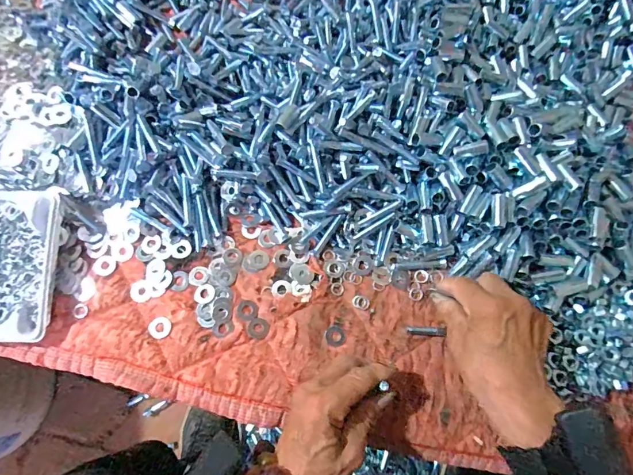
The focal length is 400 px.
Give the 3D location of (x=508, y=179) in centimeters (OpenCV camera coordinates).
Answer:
(19.7, -5.9, 40.5)

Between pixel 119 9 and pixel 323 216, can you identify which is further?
pixel 119 9

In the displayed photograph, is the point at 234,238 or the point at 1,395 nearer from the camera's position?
the point at 234,238

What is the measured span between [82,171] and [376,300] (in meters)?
0.346

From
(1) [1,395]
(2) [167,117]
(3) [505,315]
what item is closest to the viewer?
(3) [505,315]

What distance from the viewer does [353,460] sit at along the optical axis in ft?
1.085

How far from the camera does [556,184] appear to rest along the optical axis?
0.395 meters

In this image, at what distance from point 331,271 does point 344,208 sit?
0.070 metres

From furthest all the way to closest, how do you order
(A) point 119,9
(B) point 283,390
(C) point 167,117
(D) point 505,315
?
(A) point 119,9
(C) point 167,117
(B) point 283,390
(D) point 505,315

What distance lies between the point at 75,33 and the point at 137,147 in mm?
171

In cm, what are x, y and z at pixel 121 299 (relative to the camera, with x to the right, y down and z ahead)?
(-20.5, 6.5, 41.6)

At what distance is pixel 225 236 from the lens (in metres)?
0.441

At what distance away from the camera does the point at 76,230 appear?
435mm

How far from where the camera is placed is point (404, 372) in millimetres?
408

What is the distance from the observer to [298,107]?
1.400 ft

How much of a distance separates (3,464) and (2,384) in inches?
9.60

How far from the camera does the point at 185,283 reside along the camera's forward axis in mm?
425

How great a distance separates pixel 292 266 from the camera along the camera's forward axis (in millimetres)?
431

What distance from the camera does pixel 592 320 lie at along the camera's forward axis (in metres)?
0.402

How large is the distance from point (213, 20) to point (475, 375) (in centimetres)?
50.8

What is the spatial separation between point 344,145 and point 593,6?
1.203 feet

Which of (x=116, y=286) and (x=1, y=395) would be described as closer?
(x=116, y=286)

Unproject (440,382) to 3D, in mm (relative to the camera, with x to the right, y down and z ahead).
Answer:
(126, 149, 404)
